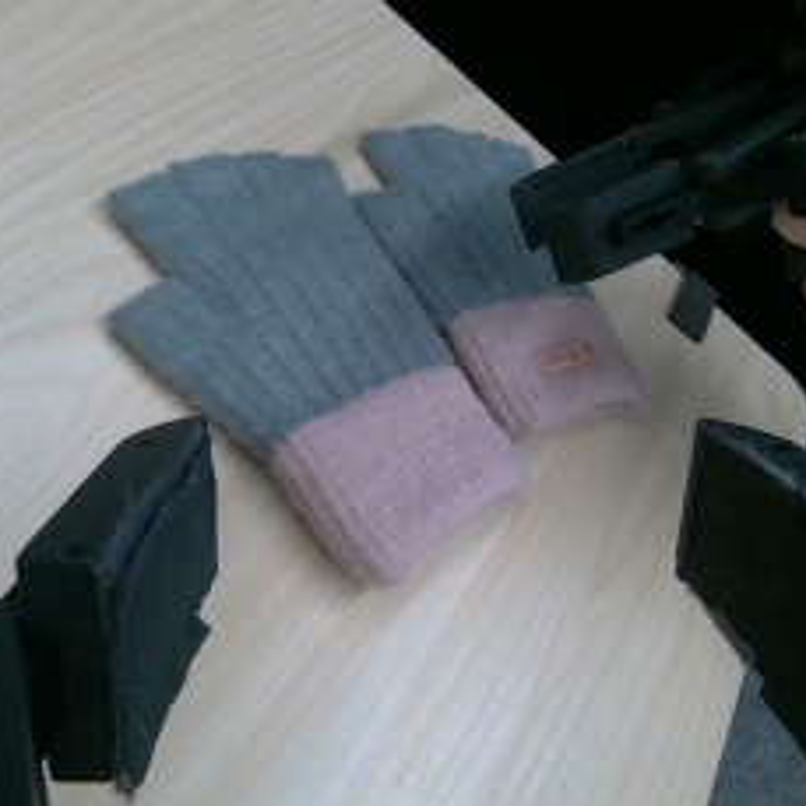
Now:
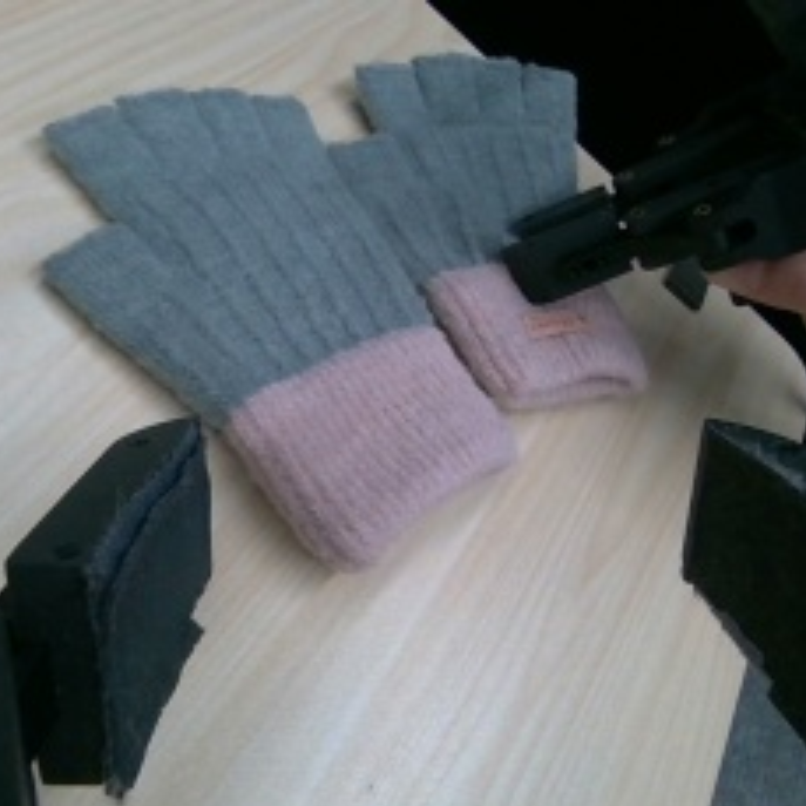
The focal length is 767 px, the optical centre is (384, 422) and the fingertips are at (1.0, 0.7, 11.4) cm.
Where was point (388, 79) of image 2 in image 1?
[392, 142]
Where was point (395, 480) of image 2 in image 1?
[420, 506]
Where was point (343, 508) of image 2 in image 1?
[374, 531]
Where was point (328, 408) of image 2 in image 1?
[359, 441]
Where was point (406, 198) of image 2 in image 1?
[427, 243]
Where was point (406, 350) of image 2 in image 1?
[428, 387]
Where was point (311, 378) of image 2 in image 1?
[344, 414]
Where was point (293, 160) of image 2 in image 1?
[325, 213]
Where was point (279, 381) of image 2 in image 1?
[316, 418]
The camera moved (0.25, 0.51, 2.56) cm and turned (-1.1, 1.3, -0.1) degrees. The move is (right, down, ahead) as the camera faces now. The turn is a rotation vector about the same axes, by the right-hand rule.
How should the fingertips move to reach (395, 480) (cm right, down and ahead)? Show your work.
In image 1: (420, 506)
Lens distortion: small
Corrected for the turn = (420, 506) rotated by (1.1, -1.3, 0.1) degrees = (402, 491)
Shift in y = 491 - 480 = 11 px
Pixels from centre = 491 - 422 = 69 px
Depth = (focal length · move down - pixels from centre · move ahead) / shift = (767 · 0.51 - 69 · 2.56) / 11 = (391.17 - 176.64) / 11 = 214.53 / 11 = 19.5 cm
Right of the camera = (x - centre x) · depth / focal length = (395 - 384) · 19.5 / 767 = 0.3 cm
Down from the camera = (y - centre y) · depth / focal length = (480 - 422) · 19.5 / 767 = 1.5 cm
From the fingertips = (right, down, depth) - fingertips = (0.3, 1.5, 19.5) - (1.0, 0.7, 11.4) = (-0.7, 0.8, 8.1) cm
Between the fingers? no
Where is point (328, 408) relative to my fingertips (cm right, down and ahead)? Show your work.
In image 1: (359, 441)
Lens distortion: small
Corrected for the turn = (359, 441) rotated by (1.1, -1.3, 0.1) degrees = (342, 426)
Shift in y = 426 - 408 = 18 px
Pixels from centre = 426 - 422 = 4 px
Depth = (focal length · move down - pixels from centre · move ahead) / shift = (767 · 0.51 - 4 · 2.56) / 18 = (391.17 - 10.24) / 18 = 380.93 / 18 = 21.2 cm
Right of the camera = (x - centre x) · depth / focal length = (328 - 384) · 21.2 / 767 = -1.5 cm
Down from the camera = (y - centre y) · depth / focal length = (408 - 422) · 21.2 / 767 = -0.4 cm
From the fingertips = (right, down, depth) - fingertips = (-1.5, -0.4, 21.2) - (1.0, 0.7, 11.4) = (-2.5, -1.1, 9.8) cm
Between the fingers? no
